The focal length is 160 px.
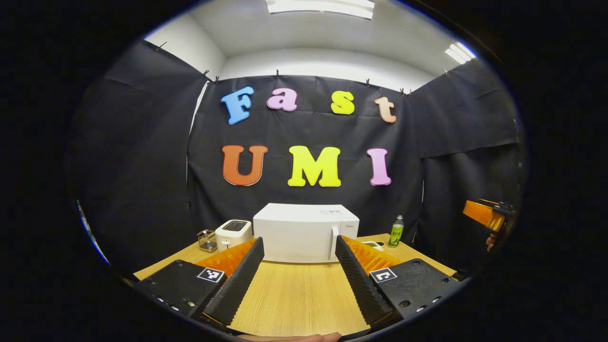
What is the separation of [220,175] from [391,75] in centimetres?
189.4

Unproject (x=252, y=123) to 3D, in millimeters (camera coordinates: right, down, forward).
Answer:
(-348, -395, 976)

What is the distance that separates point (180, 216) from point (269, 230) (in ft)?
2.398

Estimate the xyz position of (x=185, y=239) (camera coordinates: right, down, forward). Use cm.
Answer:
(-81.6, 52.7, 72.9)

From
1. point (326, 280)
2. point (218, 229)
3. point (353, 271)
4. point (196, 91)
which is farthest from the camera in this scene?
point (196, 91)

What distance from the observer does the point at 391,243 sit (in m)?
0.606

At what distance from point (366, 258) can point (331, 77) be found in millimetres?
1398

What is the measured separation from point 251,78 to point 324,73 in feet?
2.096

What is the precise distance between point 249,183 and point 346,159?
0.658m

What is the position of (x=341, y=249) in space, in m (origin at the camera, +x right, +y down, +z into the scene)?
(0.038, 0.083, 0.125)

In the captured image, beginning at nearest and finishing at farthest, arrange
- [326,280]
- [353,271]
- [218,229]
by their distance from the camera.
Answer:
1. [353,271]
2. [326,280]
3. [218,229]

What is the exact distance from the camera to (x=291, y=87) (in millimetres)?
1017

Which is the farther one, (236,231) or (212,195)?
(212,195)

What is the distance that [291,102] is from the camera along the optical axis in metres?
1.013

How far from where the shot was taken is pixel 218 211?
89.7 centimetres

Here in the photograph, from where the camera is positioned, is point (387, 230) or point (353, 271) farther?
point (387, 230)

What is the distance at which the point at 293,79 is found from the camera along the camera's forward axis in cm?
101.9

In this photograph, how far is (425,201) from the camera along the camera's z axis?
878 millimetres

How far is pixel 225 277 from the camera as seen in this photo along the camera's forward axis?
64 mm

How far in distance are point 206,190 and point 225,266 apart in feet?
3.285

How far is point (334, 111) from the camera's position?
3.343 ft

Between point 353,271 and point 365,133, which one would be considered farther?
point 365,133

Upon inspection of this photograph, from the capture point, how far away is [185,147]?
80.2 cm
